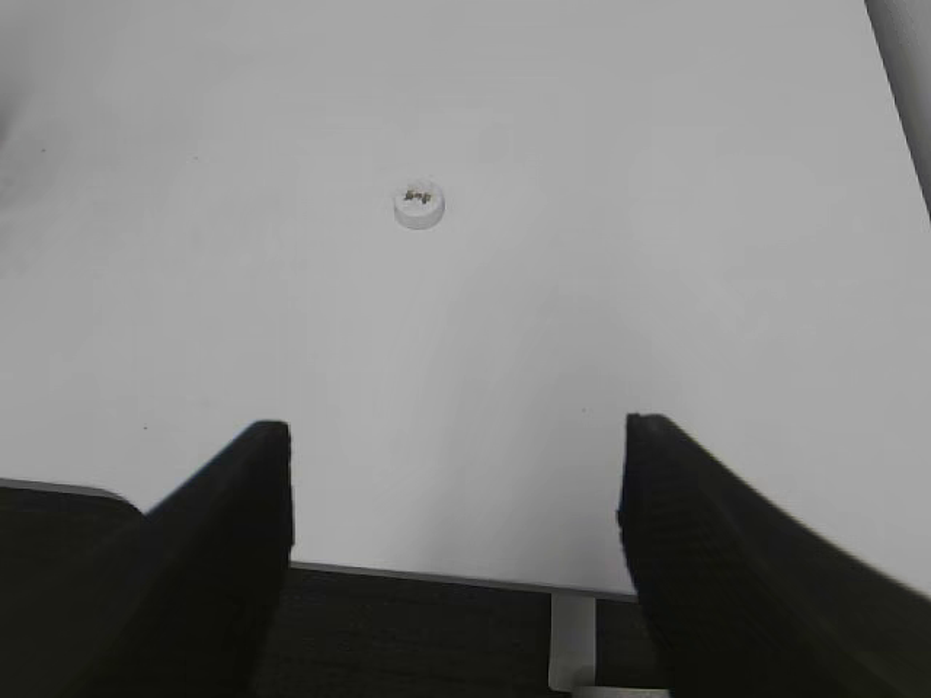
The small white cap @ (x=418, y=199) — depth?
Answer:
The camera sees the small white cap @ (x=418, y=199) at a depth of 43.0 centimetres.
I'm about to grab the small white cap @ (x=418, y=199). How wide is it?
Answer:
The width of the small white cap @ (x=418, y=199) is 3.0 centimetres.
